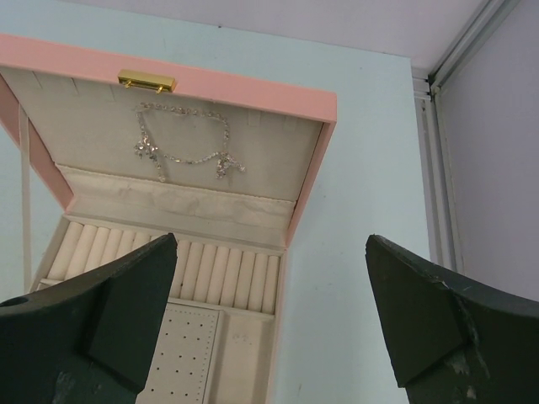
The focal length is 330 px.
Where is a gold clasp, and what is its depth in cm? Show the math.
Position in the image: (147, 81)
Endpoints: (118, 77), (175, 87)
Size in the image = √((175 − 118)² + (87 − 77)²) = 58 px
True size ≈ 3.4 cm
Distance = focal length × true size / size in the image = 330 × 3.4 / 58 = 19.3 cm
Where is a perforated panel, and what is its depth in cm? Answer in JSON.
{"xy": [189, 353], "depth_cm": 28.8}
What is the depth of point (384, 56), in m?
0.565
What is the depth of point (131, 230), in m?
0.332
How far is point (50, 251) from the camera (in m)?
0.309
